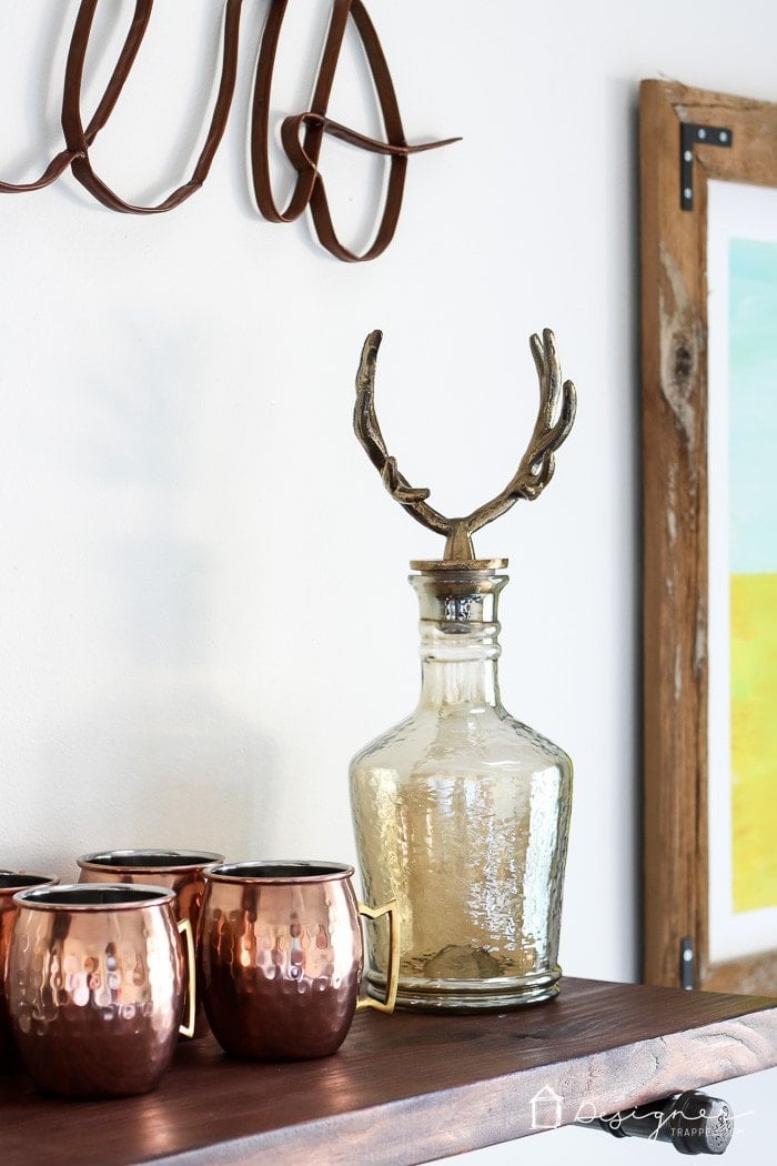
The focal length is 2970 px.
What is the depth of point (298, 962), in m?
1.448
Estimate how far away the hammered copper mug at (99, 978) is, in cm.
137.9
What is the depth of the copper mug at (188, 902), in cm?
150.5
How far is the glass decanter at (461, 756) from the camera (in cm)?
158.1
